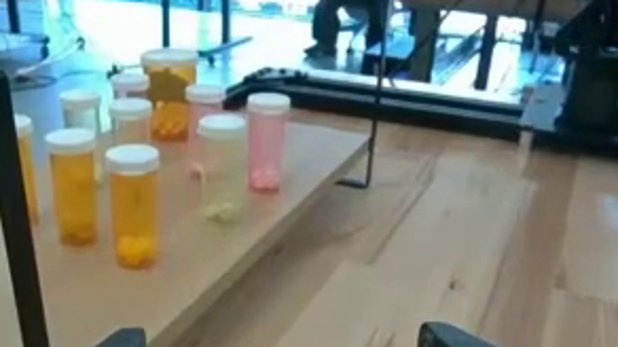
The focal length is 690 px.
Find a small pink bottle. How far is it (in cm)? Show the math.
Pixel: (269, 104)
Opposite edges: (268, 94), (268, 191)
Apparent span = 191 - 94 = 97 px
Real span ≈ 6.4 cm
Distance = focal length · real span / apparent span = 690 · 6.4 / 97 = 45.5 cm
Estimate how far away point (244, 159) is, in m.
0.421
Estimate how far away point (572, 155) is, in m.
0.655
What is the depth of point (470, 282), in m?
0.444
